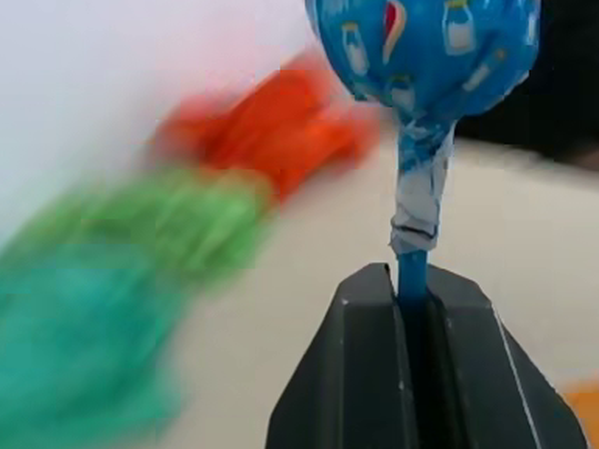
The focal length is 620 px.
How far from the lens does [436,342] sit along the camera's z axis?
0.072 m

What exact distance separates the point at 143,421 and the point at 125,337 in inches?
2.98

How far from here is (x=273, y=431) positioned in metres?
0.066

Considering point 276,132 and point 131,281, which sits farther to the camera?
point 276,132

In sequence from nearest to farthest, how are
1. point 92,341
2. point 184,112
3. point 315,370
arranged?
point 315,370, point 92,341, point 184,112

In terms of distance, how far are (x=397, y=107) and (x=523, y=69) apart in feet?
0.066

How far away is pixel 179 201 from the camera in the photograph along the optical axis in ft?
1.999

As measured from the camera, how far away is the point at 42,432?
0.398m

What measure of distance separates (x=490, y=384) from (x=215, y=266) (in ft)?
1.684

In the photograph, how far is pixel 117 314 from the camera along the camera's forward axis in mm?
480

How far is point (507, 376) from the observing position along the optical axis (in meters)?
0.066

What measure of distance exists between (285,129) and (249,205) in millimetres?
169

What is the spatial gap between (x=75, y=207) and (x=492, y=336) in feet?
1.925

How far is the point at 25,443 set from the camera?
0.392 meters

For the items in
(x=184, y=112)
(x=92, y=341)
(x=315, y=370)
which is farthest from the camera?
(x=184, y=112)

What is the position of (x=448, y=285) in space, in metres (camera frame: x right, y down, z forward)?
(0.021, 0.009, 0.085)

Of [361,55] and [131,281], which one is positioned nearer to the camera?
[361,55]

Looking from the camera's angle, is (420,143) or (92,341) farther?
(92,341)

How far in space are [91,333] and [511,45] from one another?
0.433 meters

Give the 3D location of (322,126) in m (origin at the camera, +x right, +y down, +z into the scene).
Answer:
(0.028, -0.122, 0.775)

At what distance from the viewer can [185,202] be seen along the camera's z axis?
609mm

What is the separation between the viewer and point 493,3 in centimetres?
8.6

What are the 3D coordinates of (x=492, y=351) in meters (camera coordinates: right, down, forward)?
(0.022, 0.015, 0.069)
